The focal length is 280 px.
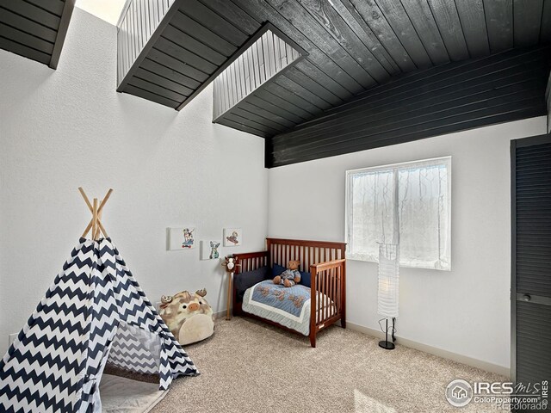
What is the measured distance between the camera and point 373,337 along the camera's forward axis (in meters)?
3.16

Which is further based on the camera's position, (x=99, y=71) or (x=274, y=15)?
(x=99, y=71)

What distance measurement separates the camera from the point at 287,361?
2.59 meters

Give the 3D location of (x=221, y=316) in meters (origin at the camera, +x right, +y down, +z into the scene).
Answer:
(-0.74, 1.52, 3.81)

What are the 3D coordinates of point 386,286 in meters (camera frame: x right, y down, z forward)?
(1.16, 0.84, 2.90)

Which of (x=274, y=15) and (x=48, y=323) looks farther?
(x=274, y=15)

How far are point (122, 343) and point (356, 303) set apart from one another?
2512 mm

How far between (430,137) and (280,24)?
1.82m

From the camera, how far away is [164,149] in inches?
131

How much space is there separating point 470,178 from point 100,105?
372cm

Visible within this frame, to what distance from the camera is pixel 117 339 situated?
7.70ft

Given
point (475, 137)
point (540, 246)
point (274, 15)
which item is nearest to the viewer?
point (540, 246)

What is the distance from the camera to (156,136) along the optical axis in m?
3.25

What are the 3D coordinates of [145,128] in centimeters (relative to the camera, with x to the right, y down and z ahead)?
(-149, -90, 317)

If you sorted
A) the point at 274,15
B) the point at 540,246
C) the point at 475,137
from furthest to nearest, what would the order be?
1. the point at 475,137
2. the point at 274,15
3. the point at 540,246

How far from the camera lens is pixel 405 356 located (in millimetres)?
2713

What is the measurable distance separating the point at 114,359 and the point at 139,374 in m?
0.27

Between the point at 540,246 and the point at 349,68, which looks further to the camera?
the point at 349,68

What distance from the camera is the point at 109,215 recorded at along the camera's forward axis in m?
2.88

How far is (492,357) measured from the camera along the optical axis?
7.96 feet

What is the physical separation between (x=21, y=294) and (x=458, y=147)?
420 cm

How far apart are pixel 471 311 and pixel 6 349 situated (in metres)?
4.12

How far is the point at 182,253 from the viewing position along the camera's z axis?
3.45 metres
